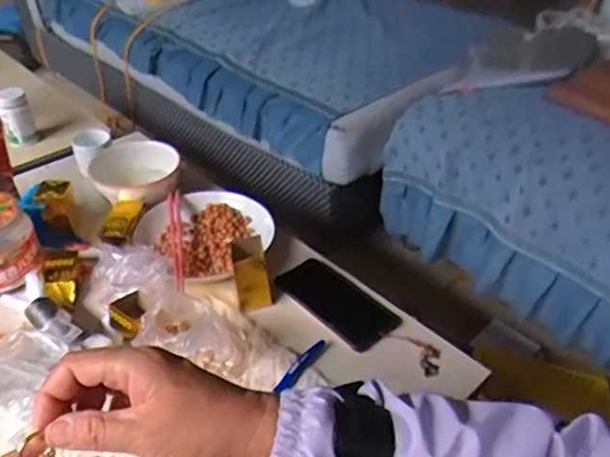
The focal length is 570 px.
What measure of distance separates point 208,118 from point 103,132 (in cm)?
59.1

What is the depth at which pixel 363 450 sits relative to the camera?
344mm

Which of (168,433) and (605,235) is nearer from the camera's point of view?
(168,433)

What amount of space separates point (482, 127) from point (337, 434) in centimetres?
103.6

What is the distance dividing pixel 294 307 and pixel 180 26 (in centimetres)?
121.6

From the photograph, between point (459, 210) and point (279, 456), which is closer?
point (279, 456)

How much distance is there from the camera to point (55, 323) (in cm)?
64.4

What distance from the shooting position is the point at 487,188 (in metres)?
1.240

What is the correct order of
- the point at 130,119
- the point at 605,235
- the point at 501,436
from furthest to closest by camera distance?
the point at 130,119
the point at 605,235
the point at 501,436

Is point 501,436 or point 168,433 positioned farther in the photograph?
point 501,436

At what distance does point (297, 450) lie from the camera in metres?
0.336

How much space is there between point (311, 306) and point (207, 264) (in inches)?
6.27

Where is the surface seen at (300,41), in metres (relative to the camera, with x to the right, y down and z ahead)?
(-0.012, -0.492, 1.485)

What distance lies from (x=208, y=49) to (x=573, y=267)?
3.507 ft

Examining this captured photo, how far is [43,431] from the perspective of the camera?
33.2 centimetres

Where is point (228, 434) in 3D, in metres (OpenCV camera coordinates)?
(-0.045, 0.122, 0.334)

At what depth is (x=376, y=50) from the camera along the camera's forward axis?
4.775 ft

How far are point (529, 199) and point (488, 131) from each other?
171mm

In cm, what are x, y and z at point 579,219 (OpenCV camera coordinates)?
(56.5, -1.9, 117.7)

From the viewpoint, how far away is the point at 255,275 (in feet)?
2.375

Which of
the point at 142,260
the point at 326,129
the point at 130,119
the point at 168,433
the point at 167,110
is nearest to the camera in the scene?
the point at 168,433

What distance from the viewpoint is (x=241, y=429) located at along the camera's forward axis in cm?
33.6

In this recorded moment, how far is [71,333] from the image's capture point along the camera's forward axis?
608 mm
